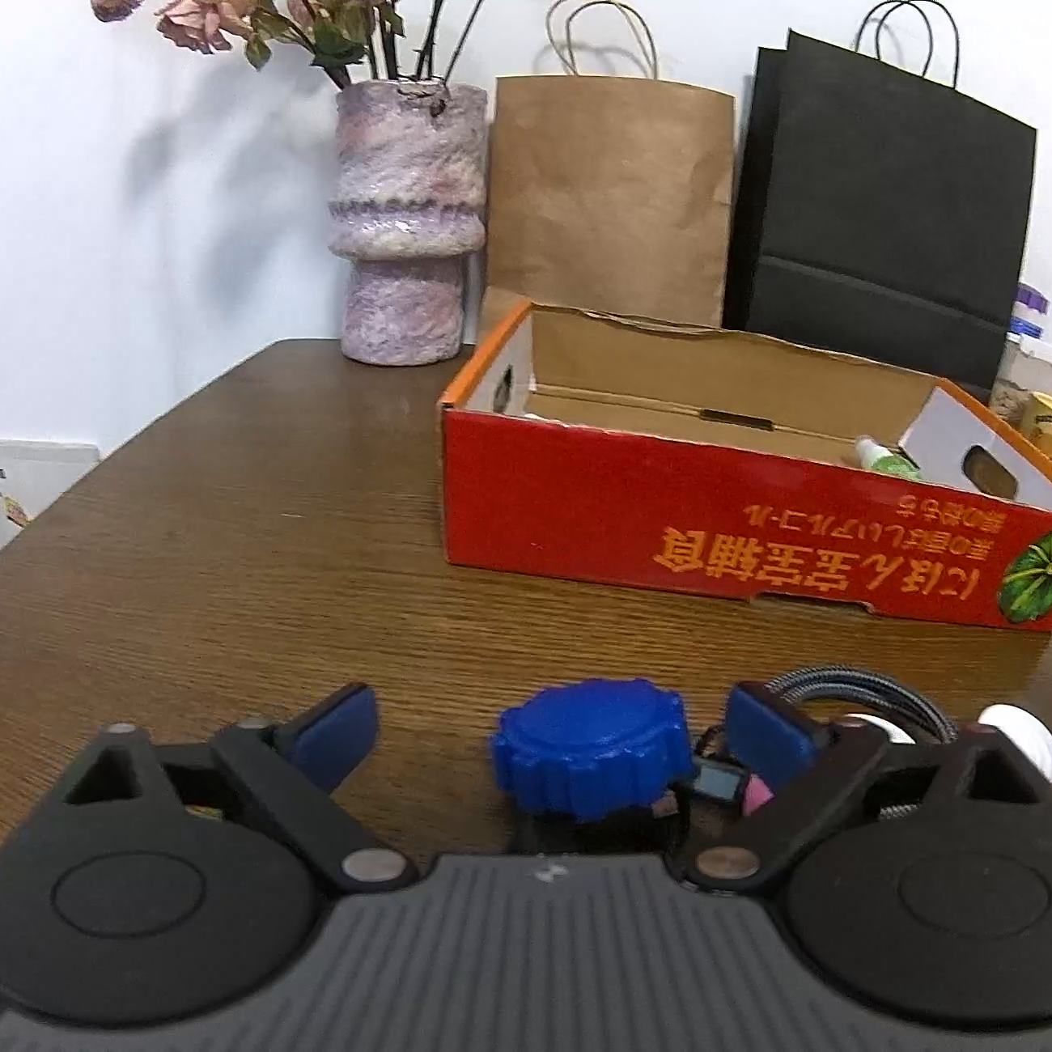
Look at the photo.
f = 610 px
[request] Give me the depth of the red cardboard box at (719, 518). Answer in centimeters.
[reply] 22.8
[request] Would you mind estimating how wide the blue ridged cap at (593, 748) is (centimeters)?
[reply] 5.1
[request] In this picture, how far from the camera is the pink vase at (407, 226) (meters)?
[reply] 0.407
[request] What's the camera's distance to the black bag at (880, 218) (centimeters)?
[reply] 38.5
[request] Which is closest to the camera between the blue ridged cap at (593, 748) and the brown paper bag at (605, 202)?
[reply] blue ridged cap
